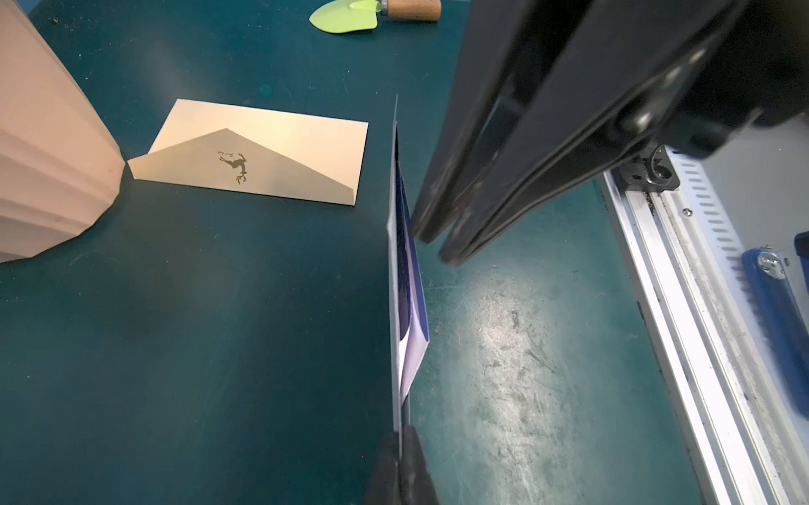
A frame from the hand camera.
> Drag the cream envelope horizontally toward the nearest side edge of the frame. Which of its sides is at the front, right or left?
Left
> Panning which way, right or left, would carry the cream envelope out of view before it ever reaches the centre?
Right
